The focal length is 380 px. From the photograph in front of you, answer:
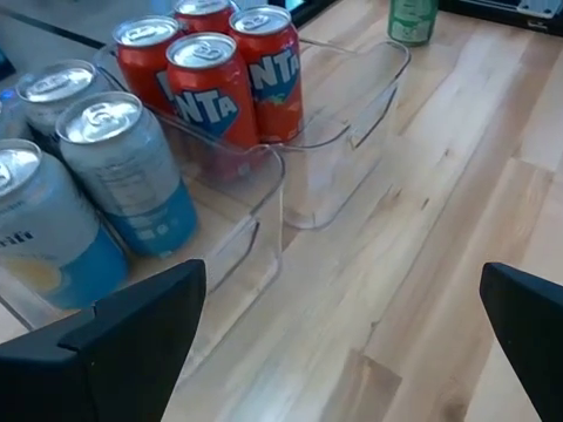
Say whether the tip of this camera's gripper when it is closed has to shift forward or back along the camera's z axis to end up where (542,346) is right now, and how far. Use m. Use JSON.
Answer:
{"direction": "back", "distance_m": 0.030}

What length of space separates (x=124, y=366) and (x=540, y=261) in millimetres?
334

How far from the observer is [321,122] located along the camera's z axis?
0.442m

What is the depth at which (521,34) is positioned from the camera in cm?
53.6

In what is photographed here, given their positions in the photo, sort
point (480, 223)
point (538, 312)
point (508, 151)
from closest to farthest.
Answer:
1. point (538, 312)
2. point (480, 223)
3. point (508, 151)

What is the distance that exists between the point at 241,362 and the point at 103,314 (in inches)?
8.67

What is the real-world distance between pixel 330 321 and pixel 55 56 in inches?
120.35

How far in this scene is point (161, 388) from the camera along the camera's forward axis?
8.6 centimetres

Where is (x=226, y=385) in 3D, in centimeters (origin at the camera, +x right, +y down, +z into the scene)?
(-3.8, 12.1, 26.6)

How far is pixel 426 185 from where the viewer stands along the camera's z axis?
1.199 feet

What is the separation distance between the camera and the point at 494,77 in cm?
47.1

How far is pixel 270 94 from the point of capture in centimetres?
35.9

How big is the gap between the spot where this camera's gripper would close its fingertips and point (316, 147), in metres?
0.162

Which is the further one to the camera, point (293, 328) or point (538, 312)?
point (293, 328)

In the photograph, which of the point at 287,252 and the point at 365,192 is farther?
the point at 365,192

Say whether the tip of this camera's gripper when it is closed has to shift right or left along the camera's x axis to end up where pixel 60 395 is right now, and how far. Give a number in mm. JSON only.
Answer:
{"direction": "left", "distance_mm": 50}

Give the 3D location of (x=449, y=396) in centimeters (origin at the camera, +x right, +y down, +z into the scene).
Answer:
(11.3, 12.5, 24.4)

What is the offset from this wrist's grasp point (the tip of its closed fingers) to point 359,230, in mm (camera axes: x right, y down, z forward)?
(52, -3, 230)

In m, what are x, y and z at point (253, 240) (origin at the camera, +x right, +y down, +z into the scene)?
(-0.017, 0.019, 0.244)

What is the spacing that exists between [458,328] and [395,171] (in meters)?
0.169

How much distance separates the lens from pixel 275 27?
32.7 cm

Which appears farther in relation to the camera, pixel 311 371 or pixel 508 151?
pixel 508 151

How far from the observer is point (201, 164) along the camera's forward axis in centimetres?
37.1

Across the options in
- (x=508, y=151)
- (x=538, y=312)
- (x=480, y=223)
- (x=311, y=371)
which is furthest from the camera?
(x=508, y=151)

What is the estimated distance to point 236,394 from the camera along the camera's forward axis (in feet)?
0.856

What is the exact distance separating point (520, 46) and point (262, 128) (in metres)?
0.410

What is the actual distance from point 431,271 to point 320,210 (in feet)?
0.370
